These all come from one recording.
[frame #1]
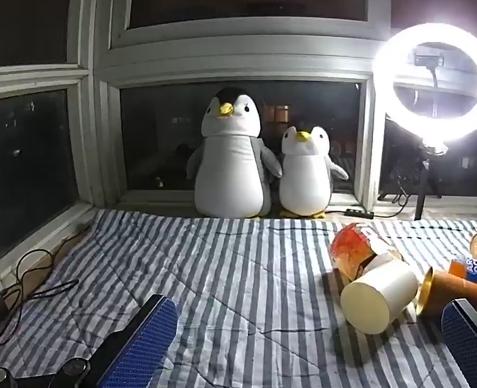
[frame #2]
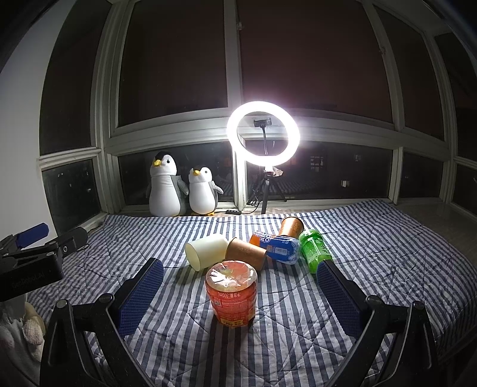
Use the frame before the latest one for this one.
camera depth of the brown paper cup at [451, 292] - 34 centimetres
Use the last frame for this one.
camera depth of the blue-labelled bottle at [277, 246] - 43 centimetres
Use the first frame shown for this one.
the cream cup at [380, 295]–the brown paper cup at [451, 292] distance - 10 centimetres
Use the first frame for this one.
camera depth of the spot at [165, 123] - 85 centimetres
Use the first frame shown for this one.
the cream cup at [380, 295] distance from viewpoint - 34 centimetres
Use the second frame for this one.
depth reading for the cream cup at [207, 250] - 42 centimetres
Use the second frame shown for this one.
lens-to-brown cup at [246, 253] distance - 41 centimetres
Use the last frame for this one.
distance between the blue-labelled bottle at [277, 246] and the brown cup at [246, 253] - 8 centimetres
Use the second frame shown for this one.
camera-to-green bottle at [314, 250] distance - 39 centimetres
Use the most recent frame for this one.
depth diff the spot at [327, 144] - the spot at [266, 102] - 25 centimetres
